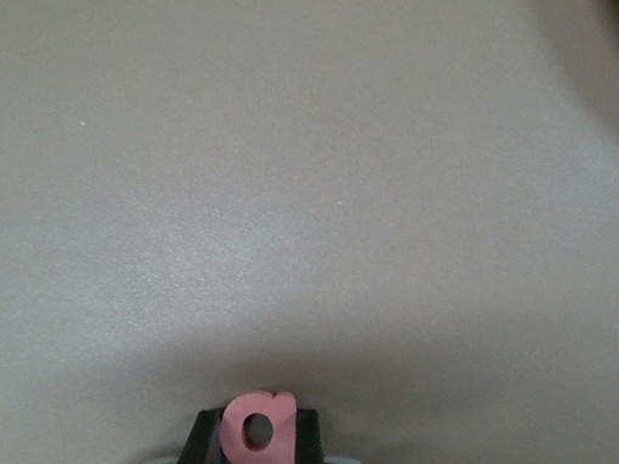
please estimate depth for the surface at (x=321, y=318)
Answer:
~165 mm
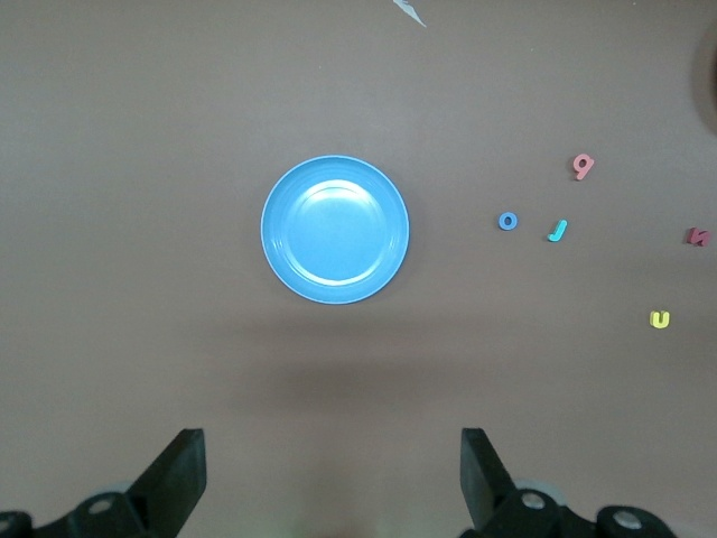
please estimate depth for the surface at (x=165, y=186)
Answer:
~588 mm
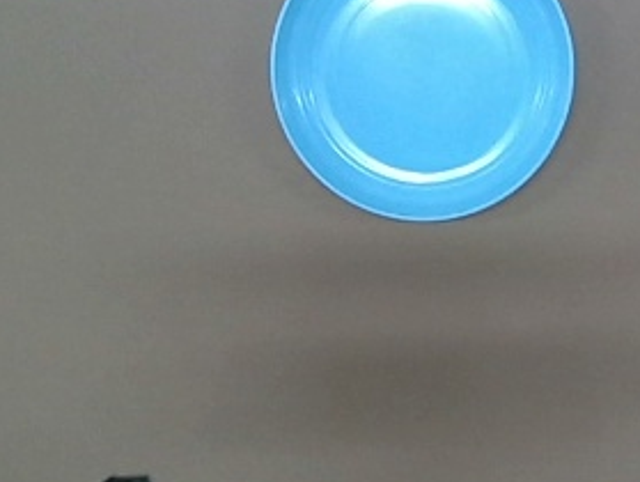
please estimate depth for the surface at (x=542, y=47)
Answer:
~560 mm
